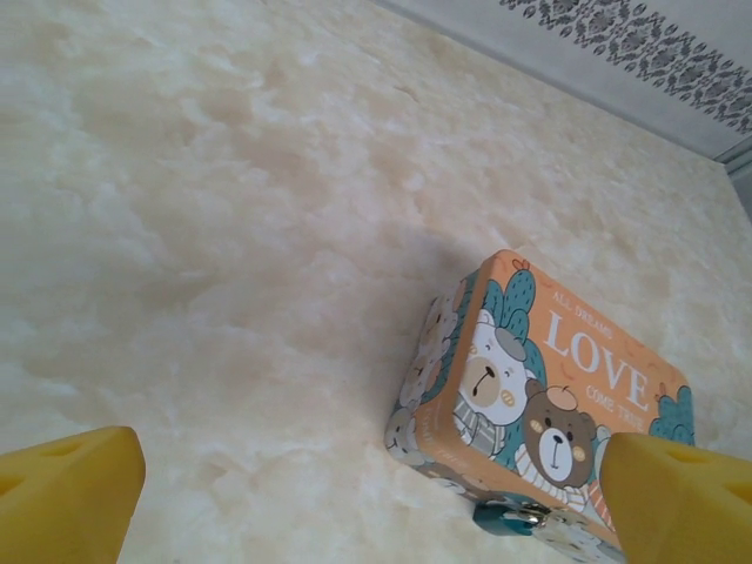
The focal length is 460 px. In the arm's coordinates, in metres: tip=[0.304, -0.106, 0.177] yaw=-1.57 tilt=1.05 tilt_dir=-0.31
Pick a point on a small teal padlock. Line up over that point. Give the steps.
Small teal padlock: pixel (508, 517)
Where the gripper would land: (210, 505)
Offset right in the image ≈ 0.159 m
Offset up in the image ≈ -0.001 m
Image right, in the arm's axes = (cos(yaw), sin(yaw)) = (cos(-1.57), sin(-1.57)) = (0.001, -1.000)
Image up, in the arm's axes = (-sin(yaw), cos(yaw)) = (1.000, 0.001)
Move = offset right × image right + offset up × image up = 0.159 × (0.001, -1.000) + (-0.001) × (1.000, 0.001) = (-0.001, -0.159) m
Target = tip + move = (0.304, -0.106) + (-0.001, -0.159) = (0.303, -0.265) m
Length of the move = √((-0.001)² + (-0.159)²) = 0.159 m
Lined up already (within 0.02 m)? 0.159 ≥ 0.02, so no
